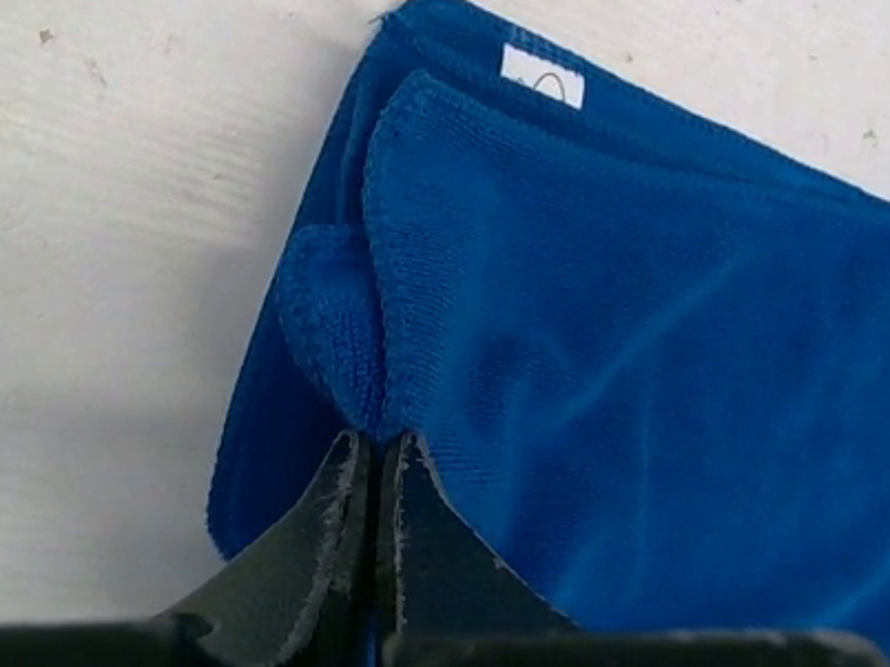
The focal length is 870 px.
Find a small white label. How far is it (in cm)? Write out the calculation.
Position in the image: (556, 83)
Edges: (503, 59), (583, 92)
Size in pixels = √((583 − 503)² + (92 − 59)²) = 87 px
Real size ≈ 2.4 cm
Depth = focal length × real size ÷ size in pixels = 870 × 2.4 ÷ 87 = 24.0 cm
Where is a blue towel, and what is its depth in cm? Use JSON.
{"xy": [722, 388], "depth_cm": 23.9}
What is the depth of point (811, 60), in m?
0.258
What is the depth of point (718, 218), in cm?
23.6
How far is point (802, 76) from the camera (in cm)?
25.7
